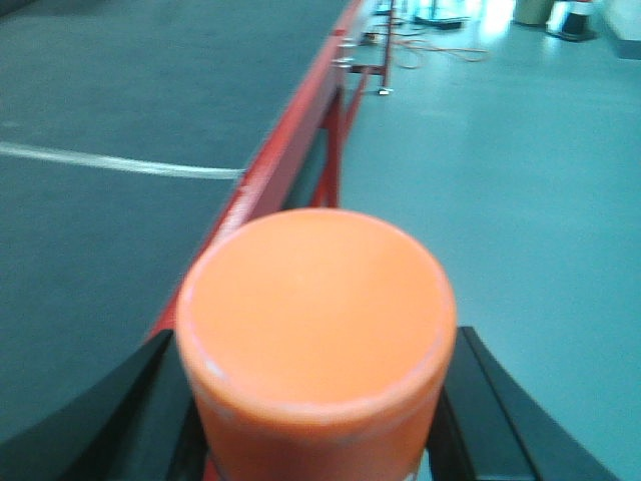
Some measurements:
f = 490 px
<question>The point at (584, 366) to the point at (598, 164), how far, in metres? Just the number.</question>
<answer>1.41</answer>
<question>How far are the point at (440, 227) and the point at (56, 346) from each other, in metres? Just the number.</question>
<answer>1.84</answer>
<question>Of the point at (440, 227) and the point at (584, 366), is the latter farther from the camera?</question>
<answer>no</answer>
<question>For this image, is the point at (610, 395) less than 2.3 m away from the camera?</question>
<answer>yes</answer>
